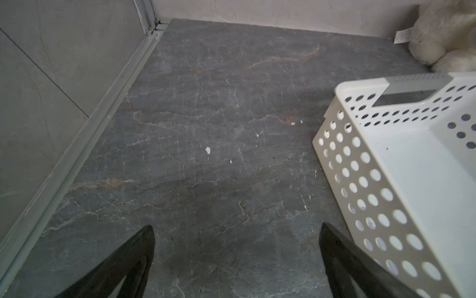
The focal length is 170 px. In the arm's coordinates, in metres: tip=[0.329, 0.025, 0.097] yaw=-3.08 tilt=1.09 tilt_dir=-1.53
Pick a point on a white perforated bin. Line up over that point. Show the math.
White perforated bin: at (397, 153)
Where the gripper would land: (234, 252)
Gap right in the image ≈ 0.222 m
Gap up in the image ≈ 0.108 m
Image right, in the arm's axes = (cos(yaw), sin(yaw)) = (cos(-3.08), sin(-3.08)) = (-0.998, -0.062)
Image up, in the arm's axes = (-sin(yaw), cos(yaw)) = (0.062, -0.998)
Move = gap right × image right + gap up × image up = 0.222 × (-0.998, -0.062) + 0.108 × (0.062, -0.998) = (-0.215, -0.122) m
New position = tip + move = (0.329, 0.025) + (-0.215, -0.122) = (0.114, -0.097) m
Length of the move = √((-0.215)² + (-0.122)²) = 0.247 m
Lined up already (within 0.02 m)? 0.247 ≥ 0.02, so no
